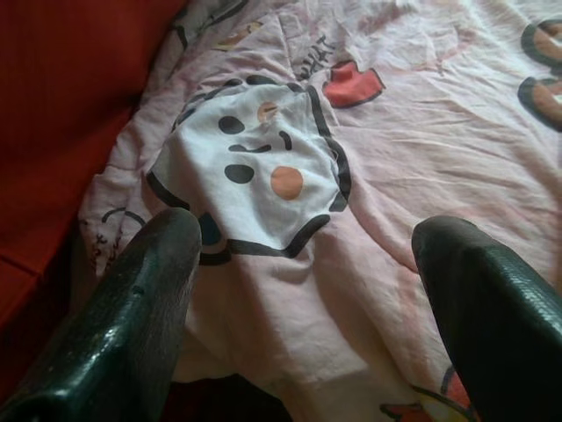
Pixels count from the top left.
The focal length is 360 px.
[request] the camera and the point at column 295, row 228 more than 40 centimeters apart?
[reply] no
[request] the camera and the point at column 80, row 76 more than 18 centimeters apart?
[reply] yes
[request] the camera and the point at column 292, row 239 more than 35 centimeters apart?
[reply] no
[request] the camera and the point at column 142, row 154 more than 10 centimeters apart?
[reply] yes
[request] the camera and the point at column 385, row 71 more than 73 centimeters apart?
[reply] no
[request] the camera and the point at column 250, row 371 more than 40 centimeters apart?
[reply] no
